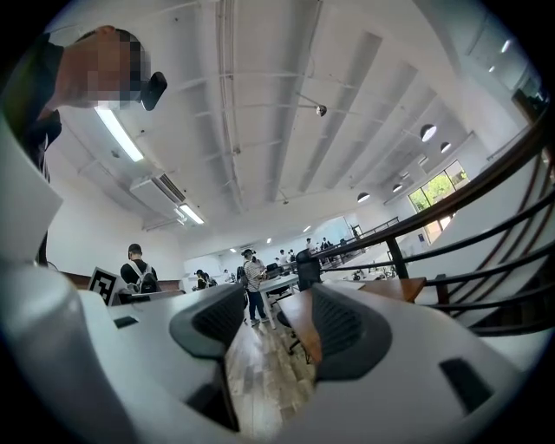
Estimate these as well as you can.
please estimate depth for the point at (290, 163)
(in m) Format: JSON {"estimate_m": 3.66}
Which is at a greater distance from the camera, the point at (269, 245) or the point at (181, 182)? Format: JSON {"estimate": "point at (269, 245)"}
Work out whether the point at (193, 159) or the point at (231, 184) is the more distant one. Format: JSON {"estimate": "point at (231, 184)"}
Now find how far the point at (181, 182) is from the point at (231, 184). (in m) Format: JSON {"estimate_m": 1.28}
